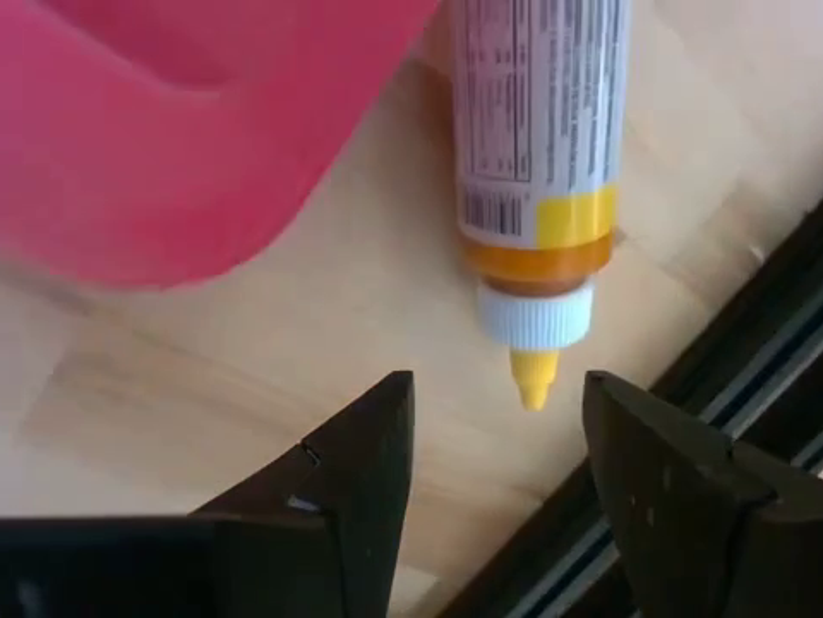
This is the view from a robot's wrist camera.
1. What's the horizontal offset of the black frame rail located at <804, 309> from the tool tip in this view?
Right 9.3 cm.
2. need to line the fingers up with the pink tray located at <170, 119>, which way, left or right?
Left.
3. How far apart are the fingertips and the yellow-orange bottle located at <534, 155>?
5.0 cm.
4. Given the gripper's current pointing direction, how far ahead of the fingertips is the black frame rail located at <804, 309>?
5.9 cm.
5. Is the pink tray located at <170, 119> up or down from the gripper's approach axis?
Up.
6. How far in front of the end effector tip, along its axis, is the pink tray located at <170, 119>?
2.1 cm.
